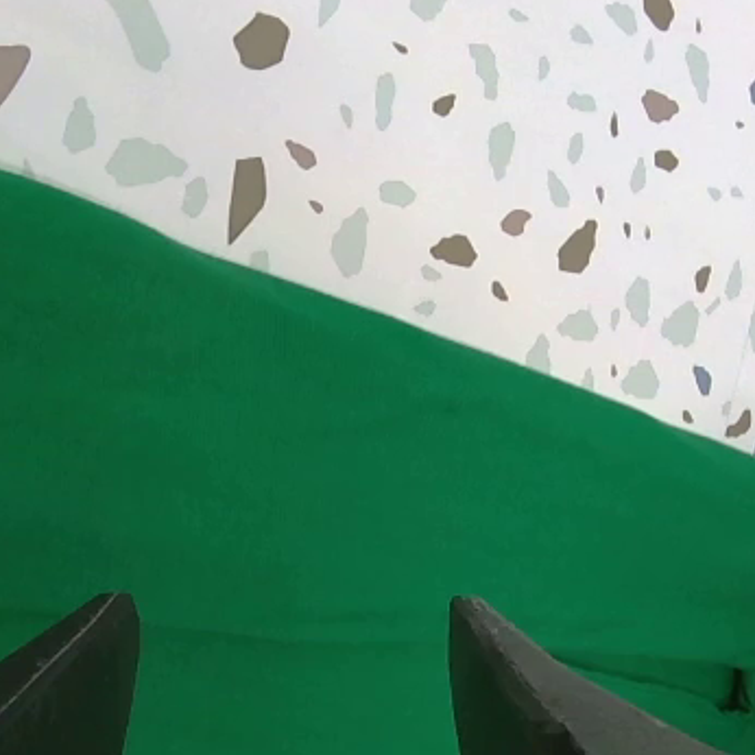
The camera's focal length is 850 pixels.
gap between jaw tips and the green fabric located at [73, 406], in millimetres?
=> 110 millimetres
